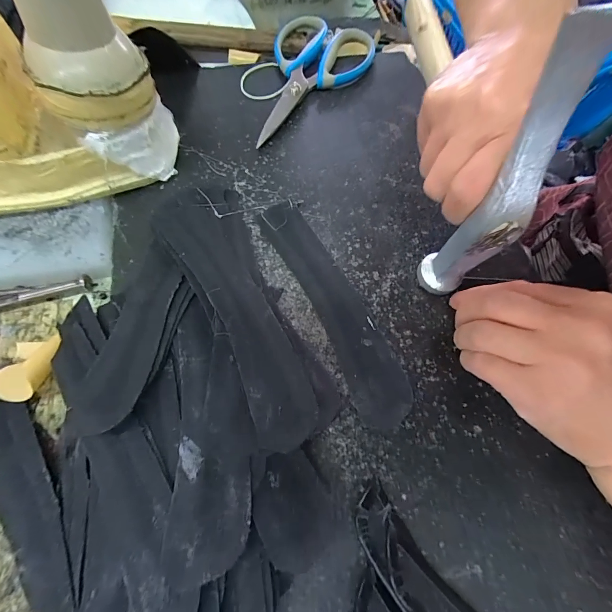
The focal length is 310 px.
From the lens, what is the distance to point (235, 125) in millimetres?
284

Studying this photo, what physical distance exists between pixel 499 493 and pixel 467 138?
18.8cm

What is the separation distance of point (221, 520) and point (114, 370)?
95 mm

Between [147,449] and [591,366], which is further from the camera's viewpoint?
[147,449]

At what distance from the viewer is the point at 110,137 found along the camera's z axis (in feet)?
0.694

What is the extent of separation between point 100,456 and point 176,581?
7.3cm

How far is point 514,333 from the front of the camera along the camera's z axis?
15.6 centimetres

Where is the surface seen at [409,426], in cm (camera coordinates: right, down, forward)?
(6.1, 7.1, 18.4)

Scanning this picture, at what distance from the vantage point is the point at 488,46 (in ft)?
0.564

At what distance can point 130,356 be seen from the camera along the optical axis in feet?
0.571

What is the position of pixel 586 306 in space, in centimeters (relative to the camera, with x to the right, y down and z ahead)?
(13.1, 0.0, 14.6)

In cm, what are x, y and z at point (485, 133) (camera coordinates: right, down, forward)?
(8.8, -8.4, 15.3)

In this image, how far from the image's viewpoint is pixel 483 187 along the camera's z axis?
152 millimetres

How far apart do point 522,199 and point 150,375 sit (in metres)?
0.204

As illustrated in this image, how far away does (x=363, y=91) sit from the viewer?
1.025 feet

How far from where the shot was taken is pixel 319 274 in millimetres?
221

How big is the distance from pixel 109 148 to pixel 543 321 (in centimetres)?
28.1

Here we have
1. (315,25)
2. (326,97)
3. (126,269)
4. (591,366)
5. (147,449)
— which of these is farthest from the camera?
(315,25)

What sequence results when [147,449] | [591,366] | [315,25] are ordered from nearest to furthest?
[591,366]
[147,449]
[315,25]

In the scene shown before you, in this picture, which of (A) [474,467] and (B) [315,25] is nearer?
(A) [474,467]

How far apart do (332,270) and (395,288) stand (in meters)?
0.046

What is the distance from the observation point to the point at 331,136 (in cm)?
28.4

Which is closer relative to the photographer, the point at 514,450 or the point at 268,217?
the point at 514,450
